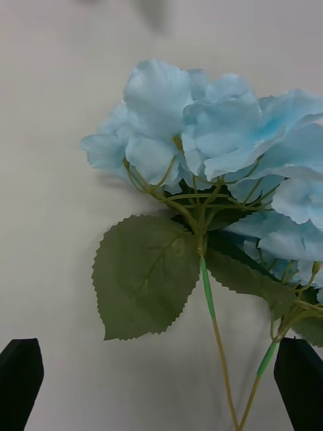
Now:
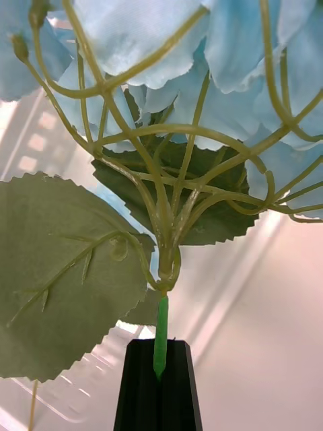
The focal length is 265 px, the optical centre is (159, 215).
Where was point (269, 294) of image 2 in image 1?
out of view
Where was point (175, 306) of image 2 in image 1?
out of view
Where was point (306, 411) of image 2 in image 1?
[80, 346]
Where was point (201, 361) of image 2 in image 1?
out of view
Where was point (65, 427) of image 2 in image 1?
out of view
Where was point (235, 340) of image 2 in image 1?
out of view
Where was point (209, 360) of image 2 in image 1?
out of view
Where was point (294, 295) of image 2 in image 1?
[8, 202]
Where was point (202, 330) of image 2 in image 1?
out of view
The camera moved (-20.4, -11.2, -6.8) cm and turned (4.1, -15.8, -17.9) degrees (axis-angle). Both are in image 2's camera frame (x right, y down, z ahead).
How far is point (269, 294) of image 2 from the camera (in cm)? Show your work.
Same point in image 1: out of view, so can't triangulate
Estimated depth ~ 30.1 cm
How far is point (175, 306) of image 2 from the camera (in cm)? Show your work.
Same point in image 1: out of view, so can't triangulate
Estimated depth ~ 31.5 cm
